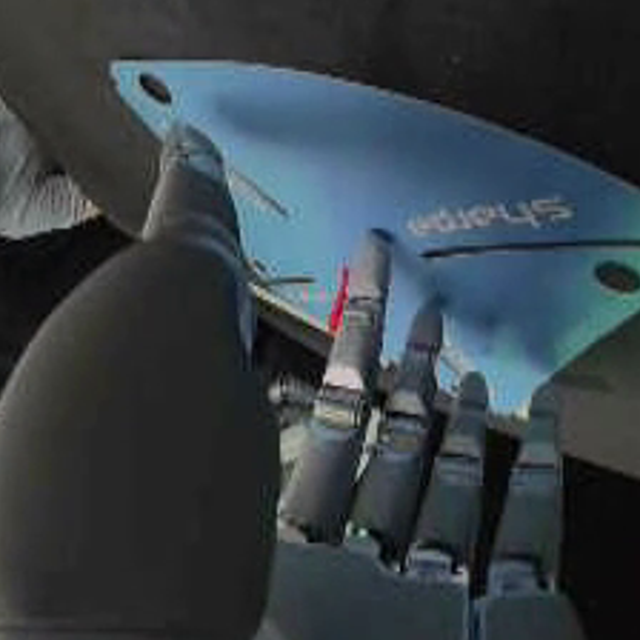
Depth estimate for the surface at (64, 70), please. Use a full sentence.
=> The distance between the lens and the surface at (64, 70) is 14.8 cm.
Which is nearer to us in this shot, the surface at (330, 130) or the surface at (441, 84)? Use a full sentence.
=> Looking at the surface at (330, 130) and the surface at (441, 84), the camera sits closer to the surface at (441, 84).
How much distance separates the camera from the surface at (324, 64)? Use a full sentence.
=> Relative to the camera, the surface at (324, 64) sits at a depth of 8.9 cm.
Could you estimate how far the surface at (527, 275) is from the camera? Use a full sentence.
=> The z-distance from the camera to the surface at (527, 275) is 12.5 cm.
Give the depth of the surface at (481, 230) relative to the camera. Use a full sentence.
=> The estimated depth of the surface at (481, 230) from the camera is 11.6 cm.
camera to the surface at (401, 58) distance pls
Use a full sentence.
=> From where the picture was taken, the surface at (401, 58) is about 7.8 cm away.
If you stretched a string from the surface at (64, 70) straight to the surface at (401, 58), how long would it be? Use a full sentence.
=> The surface at (64, 70) and the surface at (401, 58) sit about 16.7 cm from each other.
